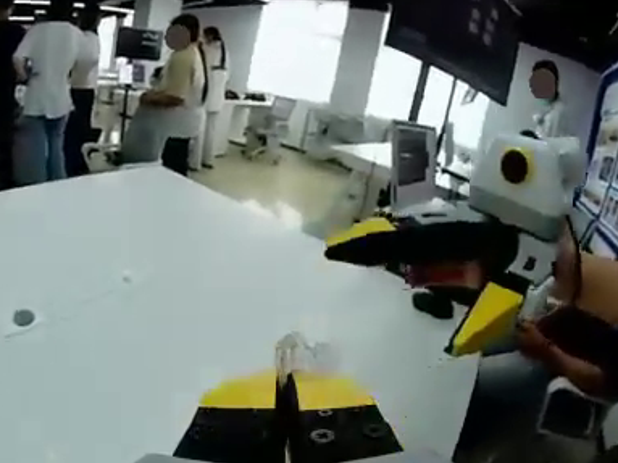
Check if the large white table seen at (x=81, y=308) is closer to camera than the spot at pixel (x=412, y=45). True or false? true
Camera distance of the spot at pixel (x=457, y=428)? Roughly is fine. 417 mm
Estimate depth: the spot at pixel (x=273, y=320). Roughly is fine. 576 mm
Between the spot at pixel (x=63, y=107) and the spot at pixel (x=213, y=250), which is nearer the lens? the spot at pixel (x=213, y=250)
